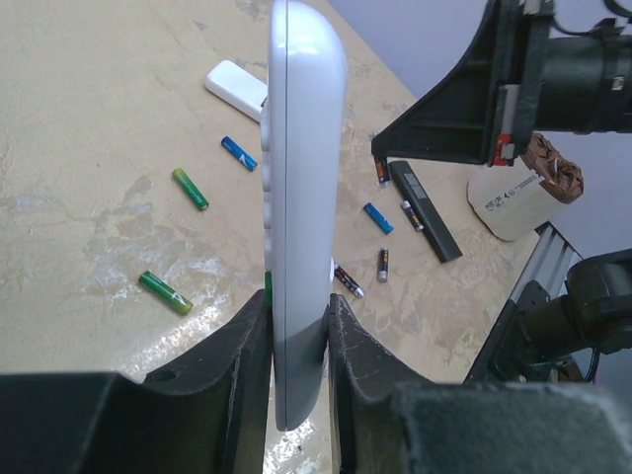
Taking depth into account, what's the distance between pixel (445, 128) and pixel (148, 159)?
252 mm.
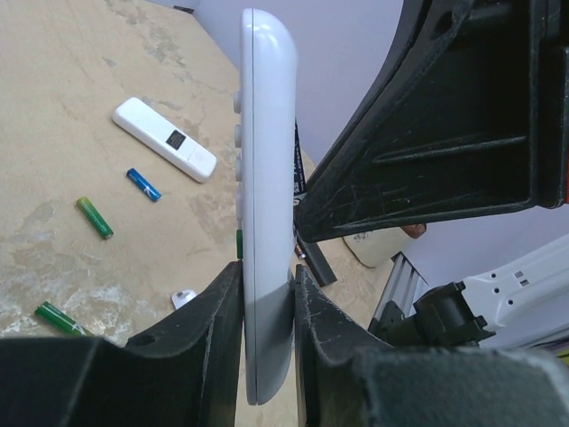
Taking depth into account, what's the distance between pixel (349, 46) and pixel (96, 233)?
598 mm.
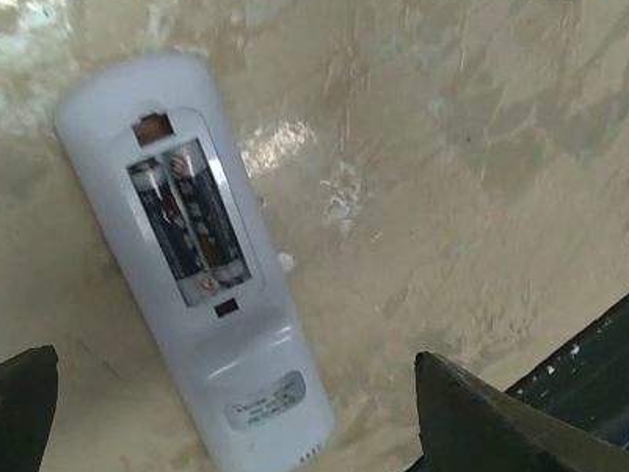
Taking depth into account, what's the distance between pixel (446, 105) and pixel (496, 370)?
112 mm.
